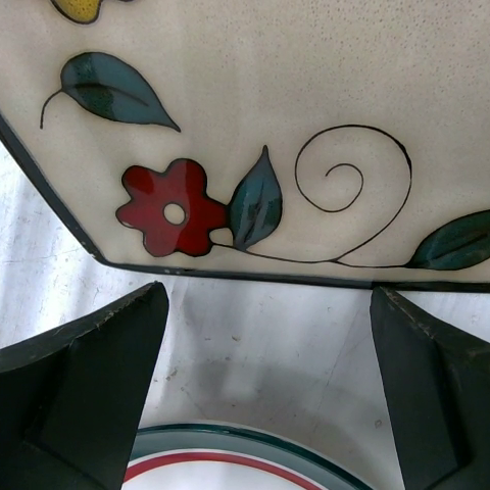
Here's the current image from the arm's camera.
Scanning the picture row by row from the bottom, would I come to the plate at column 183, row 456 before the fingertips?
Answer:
Yep
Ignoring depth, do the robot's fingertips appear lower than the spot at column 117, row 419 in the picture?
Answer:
Nope
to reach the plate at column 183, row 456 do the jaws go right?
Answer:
Nope
